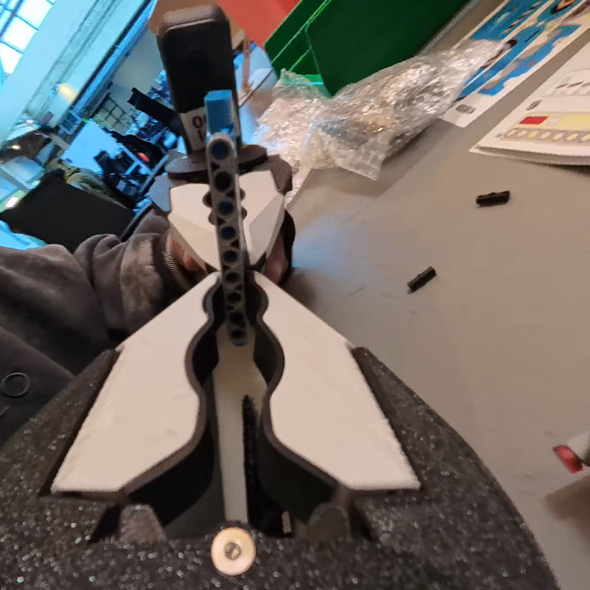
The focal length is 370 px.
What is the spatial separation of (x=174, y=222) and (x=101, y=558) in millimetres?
173

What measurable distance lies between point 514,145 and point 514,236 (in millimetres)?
71

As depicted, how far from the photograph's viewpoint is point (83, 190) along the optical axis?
4.477 feet

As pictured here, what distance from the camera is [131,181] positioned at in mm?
3929

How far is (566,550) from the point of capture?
124 mm

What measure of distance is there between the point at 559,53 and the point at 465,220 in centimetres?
13.9

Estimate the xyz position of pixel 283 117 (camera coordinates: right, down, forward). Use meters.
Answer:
(-0.019, -0.201, 0.437)

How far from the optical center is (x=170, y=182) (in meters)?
0.242

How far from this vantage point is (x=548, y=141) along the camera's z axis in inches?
9.02

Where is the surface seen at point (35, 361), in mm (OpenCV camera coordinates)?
(-240, 61, 305)

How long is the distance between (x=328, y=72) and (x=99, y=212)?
1.238 m

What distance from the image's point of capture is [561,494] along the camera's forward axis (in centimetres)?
13.4

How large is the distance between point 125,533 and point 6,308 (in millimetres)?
375

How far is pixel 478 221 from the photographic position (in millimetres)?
231

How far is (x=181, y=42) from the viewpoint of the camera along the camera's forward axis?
222 millimetres

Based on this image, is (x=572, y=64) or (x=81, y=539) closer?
(x=81, y=539)

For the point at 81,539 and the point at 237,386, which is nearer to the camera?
the point at 81,539

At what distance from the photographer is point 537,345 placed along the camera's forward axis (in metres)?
0.169

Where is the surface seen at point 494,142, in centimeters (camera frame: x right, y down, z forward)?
(12.0, -9.4, 26.0)

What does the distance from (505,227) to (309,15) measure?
49.9 centimetres
